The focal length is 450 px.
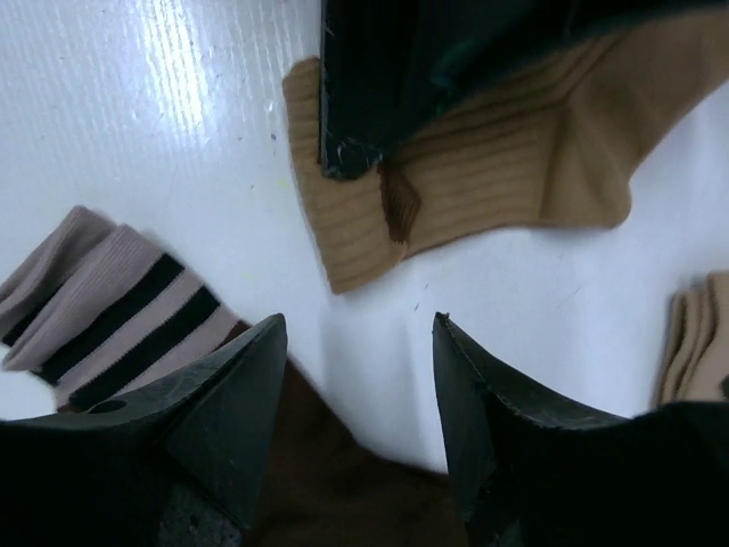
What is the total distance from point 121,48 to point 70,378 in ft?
0.42

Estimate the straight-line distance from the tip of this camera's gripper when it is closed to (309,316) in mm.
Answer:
50

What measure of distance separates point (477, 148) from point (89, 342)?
0.17m

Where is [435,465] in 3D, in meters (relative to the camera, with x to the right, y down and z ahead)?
(0.029, 0.092, 0.211)

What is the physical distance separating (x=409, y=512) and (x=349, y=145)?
6.56 inches

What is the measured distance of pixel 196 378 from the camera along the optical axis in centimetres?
9.2

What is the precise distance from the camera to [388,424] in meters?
0.21

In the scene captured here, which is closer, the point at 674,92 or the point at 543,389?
the point at 543,389

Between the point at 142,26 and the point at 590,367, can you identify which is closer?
the point at 142,26

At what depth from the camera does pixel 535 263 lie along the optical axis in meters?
0.20

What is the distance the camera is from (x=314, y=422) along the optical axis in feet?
0.64

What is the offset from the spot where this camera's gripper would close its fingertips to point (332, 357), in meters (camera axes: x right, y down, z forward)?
(-0.013, 0.019, 0.048)

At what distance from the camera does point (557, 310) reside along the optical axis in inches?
7.97

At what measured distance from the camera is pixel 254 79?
175 millimetres

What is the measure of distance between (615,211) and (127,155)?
19.8 cm

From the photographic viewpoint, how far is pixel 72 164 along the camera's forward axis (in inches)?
6.88

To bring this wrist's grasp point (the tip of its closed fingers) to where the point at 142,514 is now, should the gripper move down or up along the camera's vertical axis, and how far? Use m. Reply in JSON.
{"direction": "down", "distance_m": 0.017}

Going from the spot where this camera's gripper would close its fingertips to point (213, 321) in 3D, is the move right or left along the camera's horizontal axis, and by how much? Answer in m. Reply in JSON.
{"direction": "left", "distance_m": 0.061}

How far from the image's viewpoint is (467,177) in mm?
181

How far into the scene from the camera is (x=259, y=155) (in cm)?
18.0

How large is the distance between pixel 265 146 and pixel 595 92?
0.14 metres

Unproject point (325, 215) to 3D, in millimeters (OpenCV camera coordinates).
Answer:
(-18, -20, 166)

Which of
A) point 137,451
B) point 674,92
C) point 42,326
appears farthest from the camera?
point 674,92

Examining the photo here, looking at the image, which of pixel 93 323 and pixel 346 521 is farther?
pixel 346 521

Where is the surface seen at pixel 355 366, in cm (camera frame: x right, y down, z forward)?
(-0.8, 4.2, 19.9)

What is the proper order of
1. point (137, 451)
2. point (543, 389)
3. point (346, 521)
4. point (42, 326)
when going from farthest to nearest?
point (346, 521), point (42, 326), point (543, 389), point (137, 451)

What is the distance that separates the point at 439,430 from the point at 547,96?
152 mm
